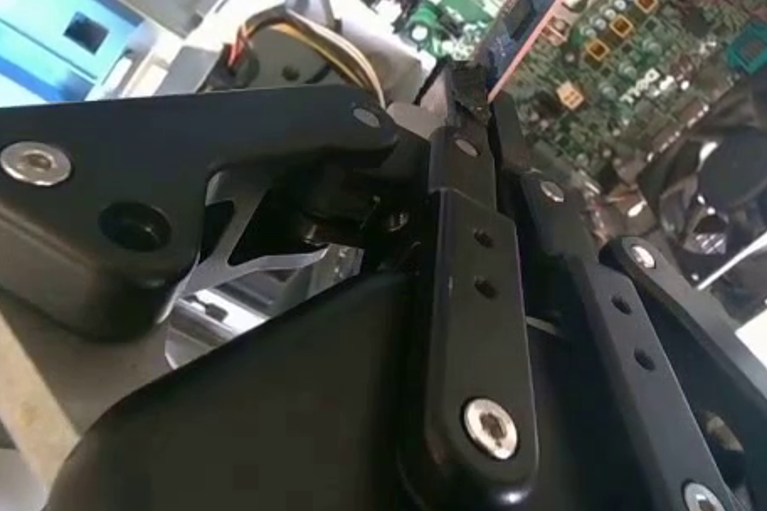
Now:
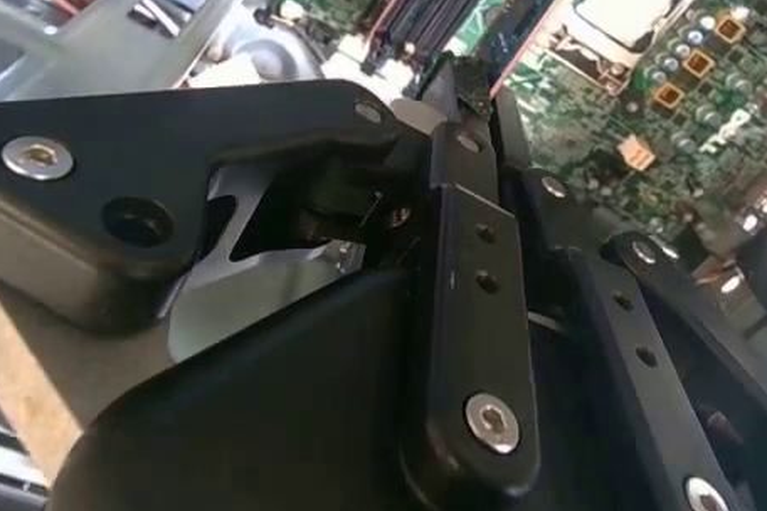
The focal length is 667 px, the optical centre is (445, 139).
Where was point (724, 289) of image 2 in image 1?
[631, 213]
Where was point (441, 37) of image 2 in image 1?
out of view
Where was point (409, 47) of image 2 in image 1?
out of view
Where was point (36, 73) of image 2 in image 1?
out of view
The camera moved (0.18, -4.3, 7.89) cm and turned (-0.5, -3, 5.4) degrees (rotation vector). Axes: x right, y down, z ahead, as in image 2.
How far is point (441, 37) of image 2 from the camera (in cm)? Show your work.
In image 1: out of view, so can't triangulate
Depth ≈ 27.2 cm
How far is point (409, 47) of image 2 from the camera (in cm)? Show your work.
In image 1: out of view, so can't triangulate
Depth ≈ 27.1 cm
